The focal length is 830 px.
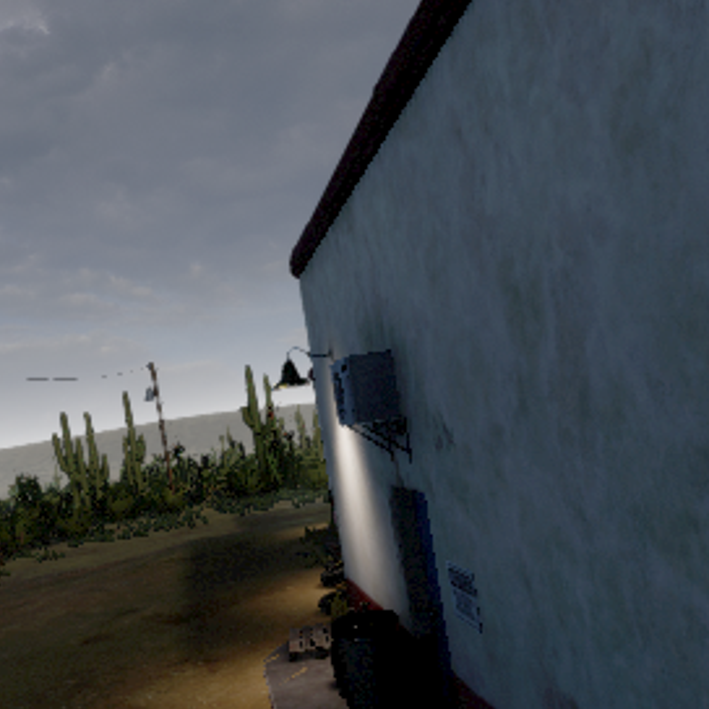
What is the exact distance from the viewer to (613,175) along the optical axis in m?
3.21

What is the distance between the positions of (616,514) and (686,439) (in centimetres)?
67

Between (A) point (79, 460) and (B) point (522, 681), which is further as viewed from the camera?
(A) point (79, 460)

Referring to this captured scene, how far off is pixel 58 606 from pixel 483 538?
1378cm

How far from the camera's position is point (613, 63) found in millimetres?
3131

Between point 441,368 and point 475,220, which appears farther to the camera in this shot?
point 441,368

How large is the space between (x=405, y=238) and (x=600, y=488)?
2892mm

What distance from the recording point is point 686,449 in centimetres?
293

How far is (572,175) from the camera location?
3.53 meters

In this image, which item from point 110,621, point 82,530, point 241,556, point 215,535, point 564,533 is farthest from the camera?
point 82,530

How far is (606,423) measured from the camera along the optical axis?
3.47 m

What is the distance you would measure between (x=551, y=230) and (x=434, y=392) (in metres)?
2.23

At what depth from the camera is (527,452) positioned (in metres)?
4.32

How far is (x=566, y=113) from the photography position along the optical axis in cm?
351

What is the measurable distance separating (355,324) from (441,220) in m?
2.97

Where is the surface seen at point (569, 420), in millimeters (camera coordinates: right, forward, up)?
(970, 3802, -319)

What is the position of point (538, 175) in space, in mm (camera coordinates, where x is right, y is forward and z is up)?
(809, 3832, 770)

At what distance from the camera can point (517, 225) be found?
411 cm

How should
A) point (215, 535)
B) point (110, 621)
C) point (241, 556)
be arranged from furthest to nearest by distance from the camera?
1. point (215, 535)
2. point (241, 556)
3. point (110, 621)

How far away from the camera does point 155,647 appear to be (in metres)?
11.6

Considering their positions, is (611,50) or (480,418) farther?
(480,418)

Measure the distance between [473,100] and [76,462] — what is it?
5454 centimetres

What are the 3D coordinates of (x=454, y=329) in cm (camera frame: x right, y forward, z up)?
(61, 522, 13)
